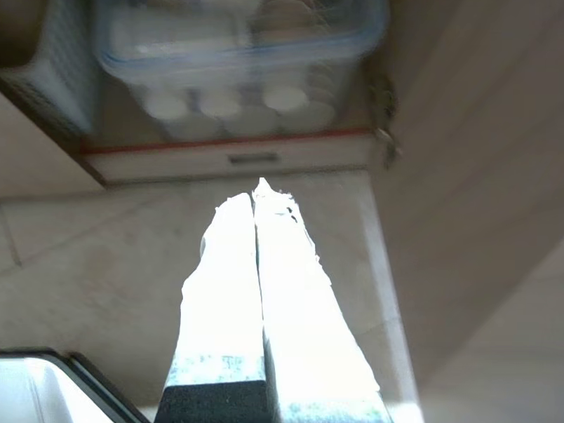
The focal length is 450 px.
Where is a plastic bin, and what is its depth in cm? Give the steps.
Pixel: (234, 50)
Edge pixels: (97, 58), (360, 58)
Apparent size = 360 - 97 = 263 px
Actual size ≈ 27.6 cm
Distance from the camera = focal length × actual size / apparent size = 450 × 27.6 / 263 = 47.2 cm
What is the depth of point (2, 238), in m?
0.779
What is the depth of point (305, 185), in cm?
74.1
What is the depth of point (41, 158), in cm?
58.6
